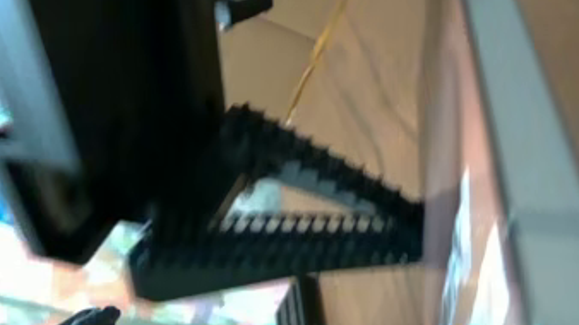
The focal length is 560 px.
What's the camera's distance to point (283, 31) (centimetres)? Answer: About 82.4 cm.
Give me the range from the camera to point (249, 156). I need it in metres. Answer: 0.169 m from the camera.
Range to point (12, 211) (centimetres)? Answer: 13.6 cm, roughly.
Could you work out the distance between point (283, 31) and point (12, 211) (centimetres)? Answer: 72.0 cm
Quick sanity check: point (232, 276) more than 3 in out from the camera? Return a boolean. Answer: True
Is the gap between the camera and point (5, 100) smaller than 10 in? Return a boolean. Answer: True
